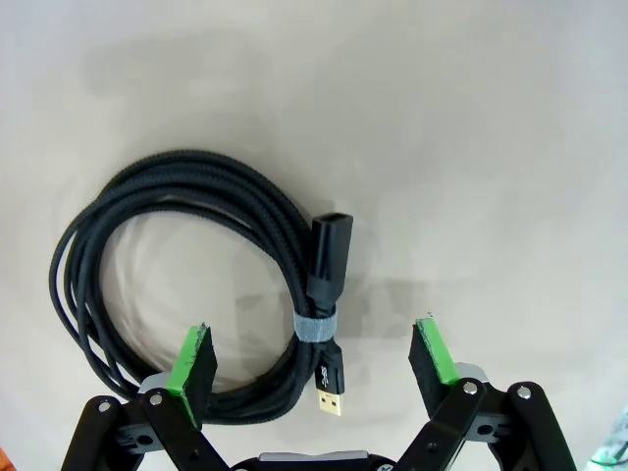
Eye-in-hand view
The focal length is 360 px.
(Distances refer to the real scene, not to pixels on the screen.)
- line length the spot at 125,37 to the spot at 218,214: 9.2 cm
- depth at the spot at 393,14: 11.8 cm
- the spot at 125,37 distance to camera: 12.3 cm
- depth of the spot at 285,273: 13.8 cm
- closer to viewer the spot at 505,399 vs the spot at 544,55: the spot at 505,399
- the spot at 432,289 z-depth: 15.2 cm
